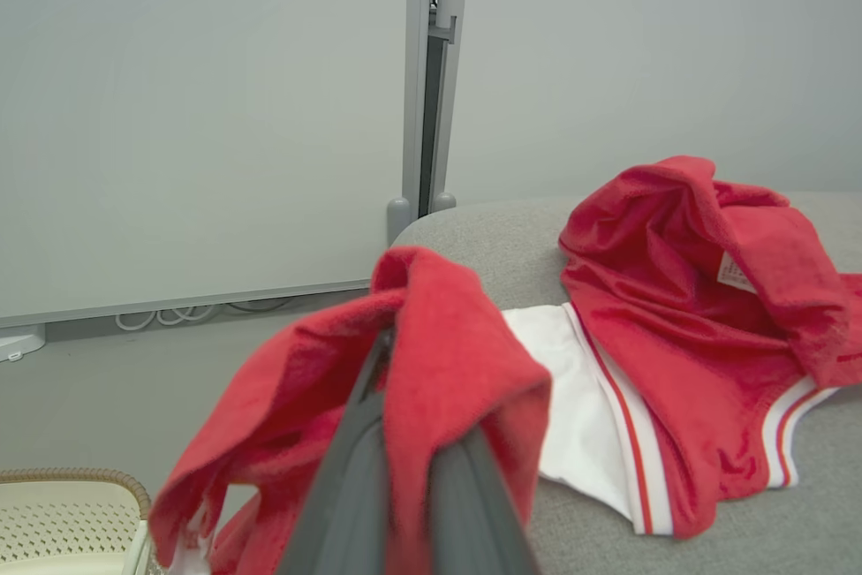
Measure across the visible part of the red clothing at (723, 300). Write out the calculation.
True size ≈ 16.2 cm
Opposite edges: (634, 167), (800, 414)
Size in pixels = √((800 - 634)² + (414 - 167)²) = 298 px
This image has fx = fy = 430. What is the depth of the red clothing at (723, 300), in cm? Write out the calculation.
Depth = focal length · true size / size in pixels = 430 · 16.2 / 298 = 23.4 cm
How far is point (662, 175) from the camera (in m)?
0.23
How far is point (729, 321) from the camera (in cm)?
24.0
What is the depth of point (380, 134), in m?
0.64
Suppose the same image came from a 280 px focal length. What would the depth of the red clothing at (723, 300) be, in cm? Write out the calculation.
Depth = focal length · true size / size in pixels = 280 · 16.2 / 298 = 15.2 cm
